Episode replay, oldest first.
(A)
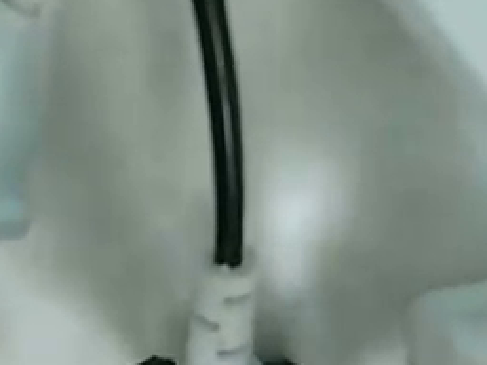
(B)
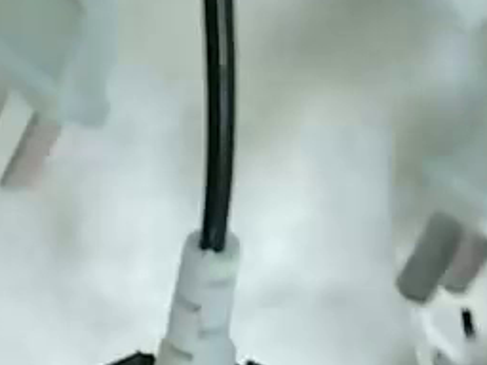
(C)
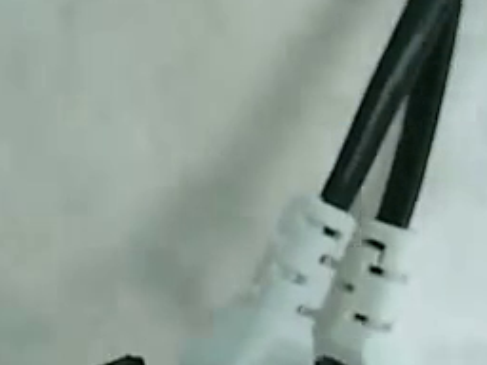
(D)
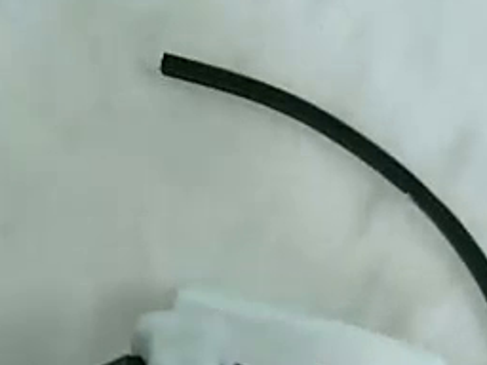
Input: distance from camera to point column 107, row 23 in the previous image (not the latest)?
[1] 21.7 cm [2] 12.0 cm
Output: 2
